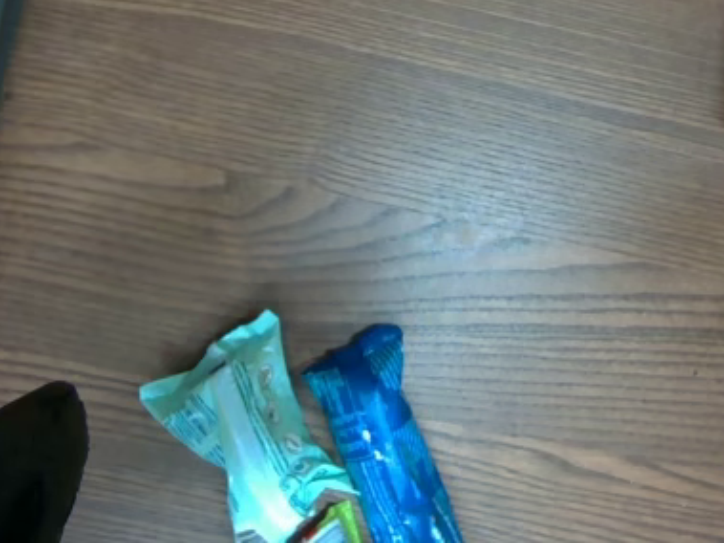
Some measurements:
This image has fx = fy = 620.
**Question:** lateral offset of the blue snack packet at 352,379 from the gripper fingers?
**Answer:** left by 2.7 cm

**Question:** Determine the axial distance between the fingertips and the green packet at 224,406.
**Answer:** about 16.4 cm

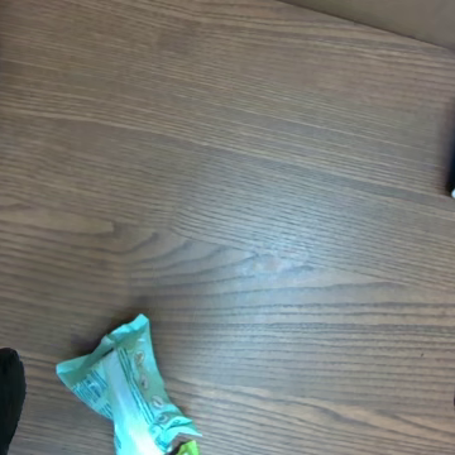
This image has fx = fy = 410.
**Question:** lateral offset of the green packet at 113,378 from the gripper fingers?
**Answer:** left by 9.2 cm

**Question:** Determine the axial distance between the fingertips and the green packet at 113,378.
**Answer:** about 16.0 cm

